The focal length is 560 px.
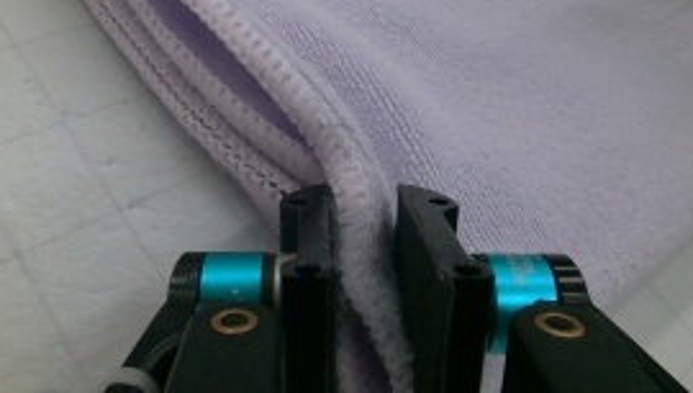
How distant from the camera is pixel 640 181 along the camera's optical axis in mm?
156

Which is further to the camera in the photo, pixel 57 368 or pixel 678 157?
pixel 678 157

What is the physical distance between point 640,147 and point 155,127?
0.136 meters

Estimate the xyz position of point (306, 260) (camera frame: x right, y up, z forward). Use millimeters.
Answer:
(-5, -8, 73)

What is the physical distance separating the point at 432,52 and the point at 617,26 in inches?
3.46

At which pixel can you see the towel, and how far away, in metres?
[560, 55], 0.175 metres

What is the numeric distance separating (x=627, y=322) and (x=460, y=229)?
0.045 m

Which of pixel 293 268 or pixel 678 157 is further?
pixel 678 157

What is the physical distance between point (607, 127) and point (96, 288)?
0.470 ft

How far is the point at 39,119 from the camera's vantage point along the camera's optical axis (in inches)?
4.35

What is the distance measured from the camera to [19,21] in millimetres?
122

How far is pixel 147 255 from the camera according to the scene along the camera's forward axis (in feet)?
0.338

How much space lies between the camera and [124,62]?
0.120 meters

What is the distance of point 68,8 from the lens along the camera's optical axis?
12.7 centimetres

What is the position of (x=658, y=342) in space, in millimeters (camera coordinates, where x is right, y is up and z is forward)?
(70, -33, 129)

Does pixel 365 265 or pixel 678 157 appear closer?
pixel 365 265

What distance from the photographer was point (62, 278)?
0.313ft

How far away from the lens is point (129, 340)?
9.4cm
